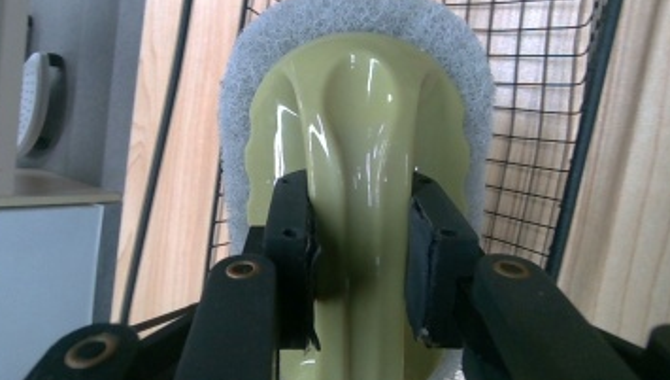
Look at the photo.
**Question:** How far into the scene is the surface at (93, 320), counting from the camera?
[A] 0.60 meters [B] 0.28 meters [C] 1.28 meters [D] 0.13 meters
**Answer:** [C]

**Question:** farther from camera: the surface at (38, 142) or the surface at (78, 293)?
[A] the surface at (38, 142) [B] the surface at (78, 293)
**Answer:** [A]

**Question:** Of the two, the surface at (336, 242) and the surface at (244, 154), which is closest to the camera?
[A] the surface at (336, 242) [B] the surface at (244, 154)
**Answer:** [A]

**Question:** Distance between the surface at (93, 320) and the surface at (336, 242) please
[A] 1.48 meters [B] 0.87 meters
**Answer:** [A]

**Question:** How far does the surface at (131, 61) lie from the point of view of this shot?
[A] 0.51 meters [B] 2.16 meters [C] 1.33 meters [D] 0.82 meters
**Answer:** [C]

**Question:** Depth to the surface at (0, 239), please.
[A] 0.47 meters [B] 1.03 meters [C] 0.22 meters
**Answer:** [B]

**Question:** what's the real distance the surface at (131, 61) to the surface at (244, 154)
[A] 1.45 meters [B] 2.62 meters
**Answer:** [A]

